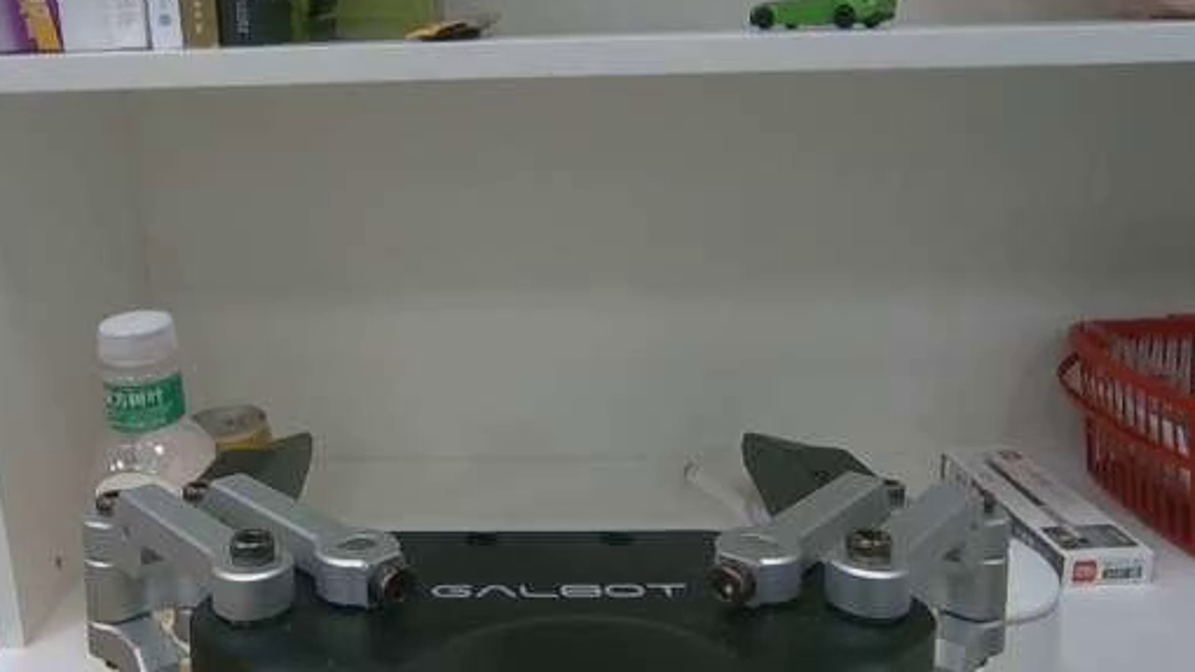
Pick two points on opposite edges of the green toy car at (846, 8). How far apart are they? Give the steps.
Physical span ≈ 7.7 cm
Edges: (755, 8), (896, 8)
Span in the image = 896 - 755 = 141 px
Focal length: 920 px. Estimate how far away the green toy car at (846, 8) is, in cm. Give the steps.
Depth = focal length × physical span / span in the image = 920 × 7.7 / 141 = 50.2 cm
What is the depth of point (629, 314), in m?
0.736
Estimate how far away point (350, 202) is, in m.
0.723
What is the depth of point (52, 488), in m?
0.582
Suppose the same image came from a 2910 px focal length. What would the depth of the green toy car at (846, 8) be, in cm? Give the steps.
Depth = focal length × physical span / span in the image = 2910 × 7.7 / 141 = 158.9 cm
